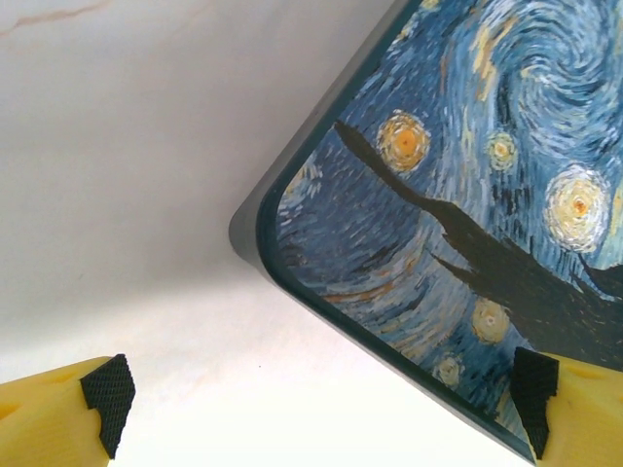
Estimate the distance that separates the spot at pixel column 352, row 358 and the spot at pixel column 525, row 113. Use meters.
0.108
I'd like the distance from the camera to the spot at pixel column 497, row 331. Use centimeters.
10.2
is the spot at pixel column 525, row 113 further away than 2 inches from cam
yes
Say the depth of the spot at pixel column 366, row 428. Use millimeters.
159
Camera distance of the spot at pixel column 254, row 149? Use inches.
5.8
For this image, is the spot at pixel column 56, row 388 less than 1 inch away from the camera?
no
